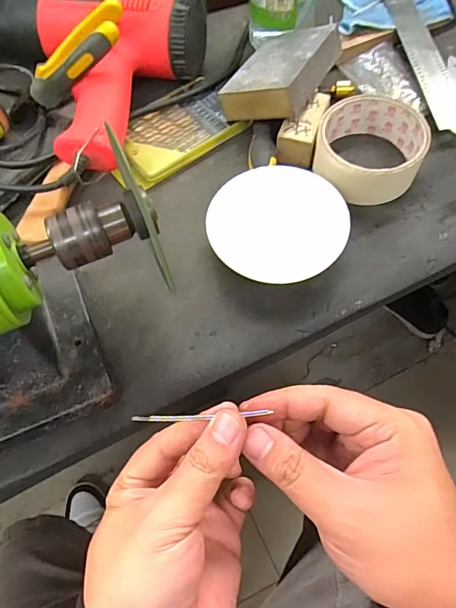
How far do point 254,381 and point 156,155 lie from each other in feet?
2.415

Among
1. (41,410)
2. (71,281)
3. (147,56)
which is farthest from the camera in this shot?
(147,56)

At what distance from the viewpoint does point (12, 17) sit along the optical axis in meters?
0.412

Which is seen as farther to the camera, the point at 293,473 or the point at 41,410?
the point at 41,410

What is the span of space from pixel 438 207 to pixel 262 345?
188 millimetres

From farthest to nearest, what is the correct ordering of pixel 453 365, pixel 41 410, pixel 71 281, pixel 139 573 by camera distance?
1. pixel 453 365
2. pixel 71 281
3. pixel 41 410
4. pixel 139 573

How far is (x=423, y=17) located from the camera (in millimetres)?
451

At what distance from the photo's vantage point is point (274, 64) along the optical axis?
1.253 ft

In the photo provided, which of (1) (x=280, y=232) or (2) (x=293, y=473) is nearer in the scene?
(2) (x=293, y=473)

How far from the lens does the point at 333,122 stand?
386 mm

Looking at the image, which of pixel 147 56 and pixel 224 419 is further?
pixel 147 56

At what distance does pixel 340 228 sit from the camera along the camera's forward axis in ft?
1.078

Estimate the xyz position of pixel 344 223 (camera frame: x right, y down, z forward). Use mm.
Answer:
(86, -59, 330)

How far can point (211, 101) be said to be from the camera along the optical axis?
0.414 m

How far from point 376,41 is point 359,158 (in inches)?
5.60

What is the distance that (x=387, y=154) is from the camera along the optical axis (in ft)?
1.293

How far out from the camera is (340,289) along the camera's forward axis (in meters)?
0.339

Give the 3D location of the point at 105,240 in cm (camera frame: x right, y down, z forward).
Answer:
(-7.0, -3.7, 25.2)

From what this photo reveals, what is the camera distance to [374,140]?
1.325 ft

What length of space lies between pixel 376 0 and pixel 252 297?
36.5 centimetres

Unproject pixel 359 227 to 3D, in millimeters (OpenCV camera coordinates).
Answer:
(105, -62, 361)

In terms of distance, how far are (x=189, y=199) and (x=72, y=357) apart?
0.171 m

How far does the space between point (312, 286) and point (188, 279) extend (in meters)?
0.096
